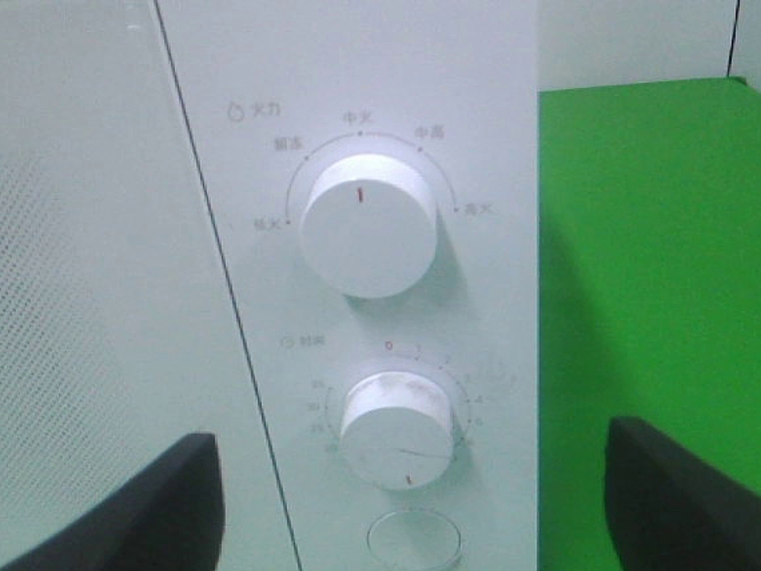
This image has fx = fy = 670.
1. Estimate the sideways and vertical offset of the knob located at column 369, row 216 from the gripper's line of sight. Give it in centimeters. Answer in a sentence.
The planar move that aligns the end effector with the knob located at column 369, row 216 is 1.2 centimeters left and 3.6 centimeters up.
2. How far in front of the end effector tip, along its axis, is the round button located at column 417, row 540 in centimeters? Answer in a sentence.
Only counting the approach direction, the round button located at column 417, row 540 is forward of the fingertip plane by 10.9 centimeters.
3. How far ahead of the fingertips, in the direction they point, is the knob located at column 369, row 216 in centimeters? Answer in a sentence.
Along the gripper's pointing direction, the knob located at column 369, row 216 lies ahead of the fingertips by 7.4 centimeters.
4. For the tool to point directly at the round button located at column 417, row 540, does it move up or down in the camera picture? Answer in a sentence.
Judging by the wrist camera, the tool tip reaches alignment with the round button located at column 417, row 540 by moving down.
